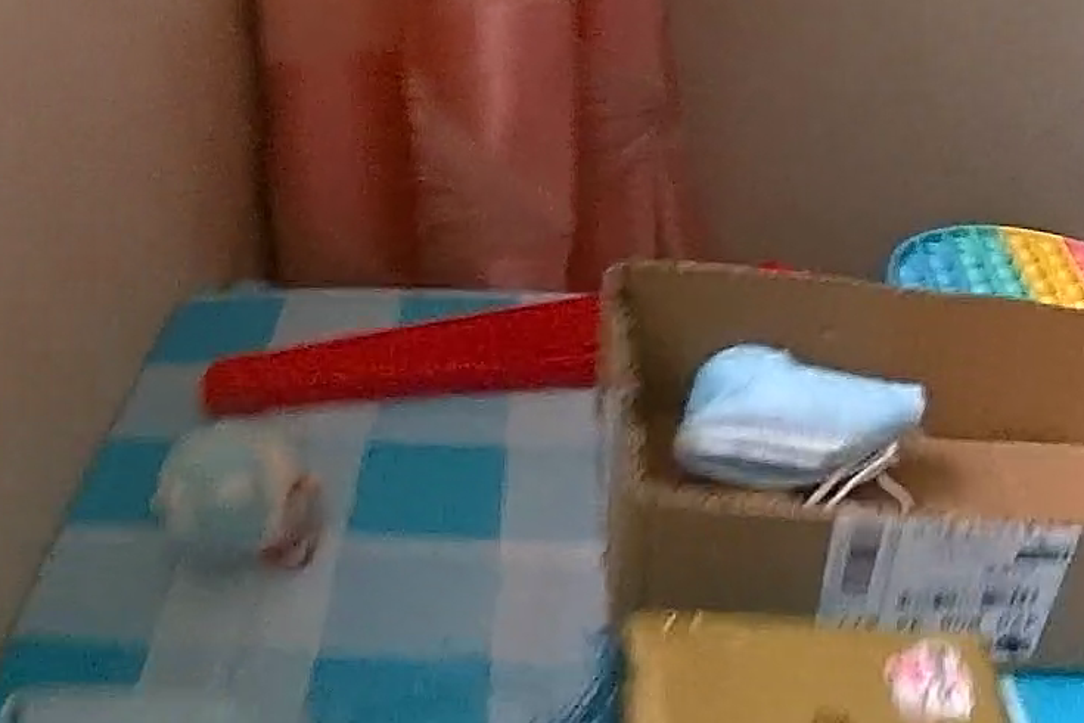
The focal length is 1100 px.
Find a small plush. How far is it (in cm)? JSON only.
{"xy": [235, 493], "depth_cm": 33.7}
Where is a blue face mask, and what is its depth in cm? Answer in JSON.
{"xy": [767, 421], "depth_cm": 37.6}
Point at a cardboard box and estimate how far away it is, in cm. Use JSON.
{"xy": [1039, 559], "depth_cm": 30.4}
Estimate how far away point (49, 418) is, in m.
0.36
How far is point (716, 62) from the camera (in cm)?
108.7
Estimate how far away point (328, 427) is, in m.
0.43
